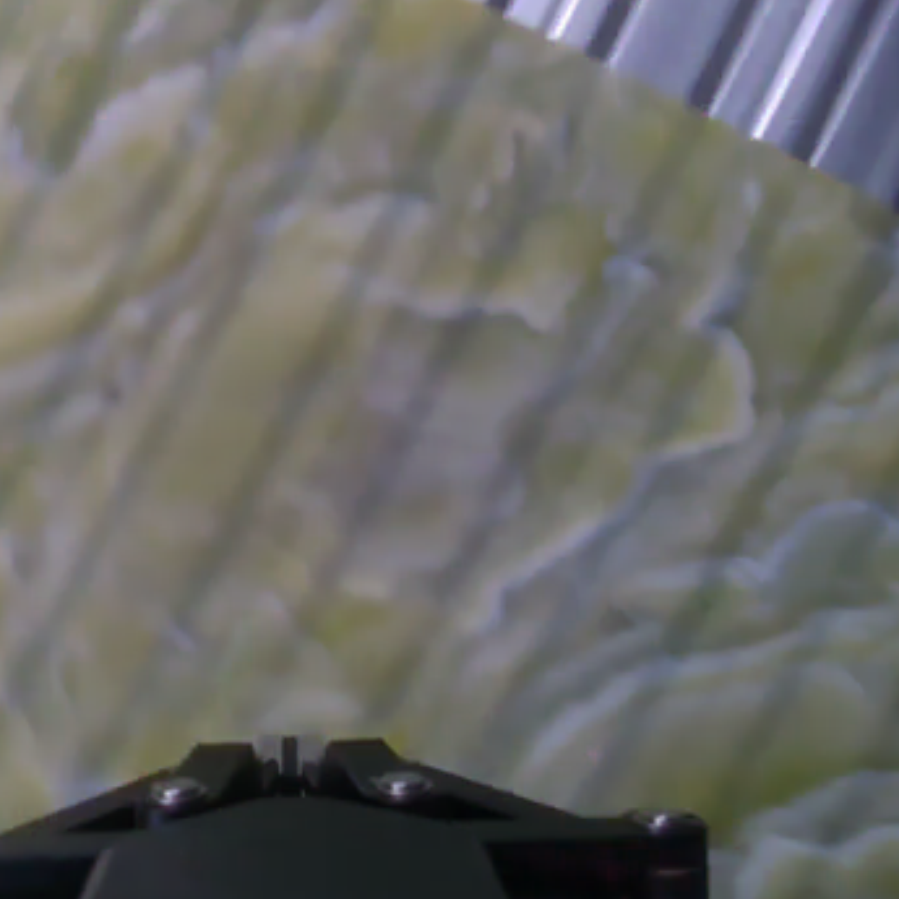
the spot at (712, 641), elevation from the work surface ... 0.00 m
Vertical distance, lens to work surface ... 0.43 m
